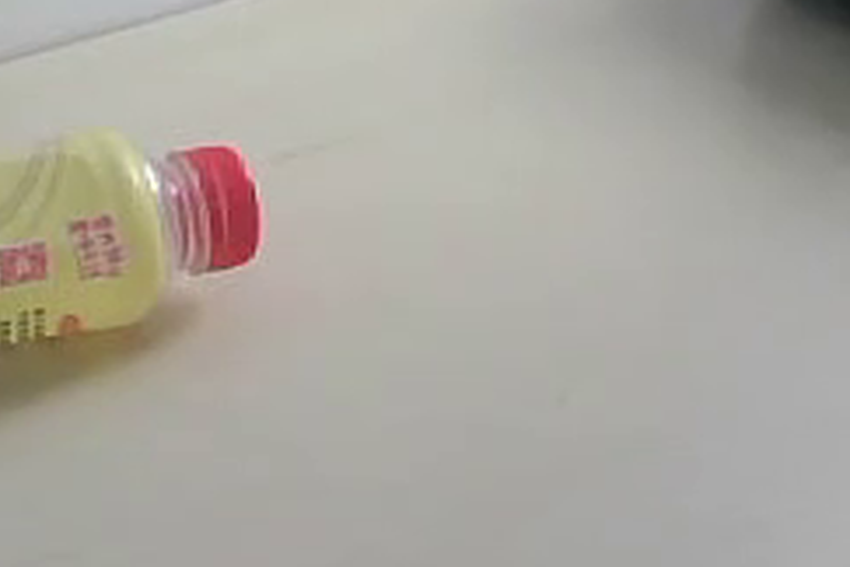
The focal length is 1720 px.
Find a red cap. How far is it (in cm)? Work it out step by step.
Position in the image: (232, 194)
Edge pixels: (215, 147), (239, 264)
Apparent span = sqrt((239 - 215)^2 + (264 - 147)^2) = 119 px
Real span ≈ 3.8 cm
Distance = focal length * real span / apparent span = 1720 * 3.8 / 119 = 54.9 cm
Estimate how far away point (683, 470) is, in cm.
49.9
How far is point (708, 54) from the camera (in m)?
0.767
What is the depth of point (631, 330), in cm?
56.5
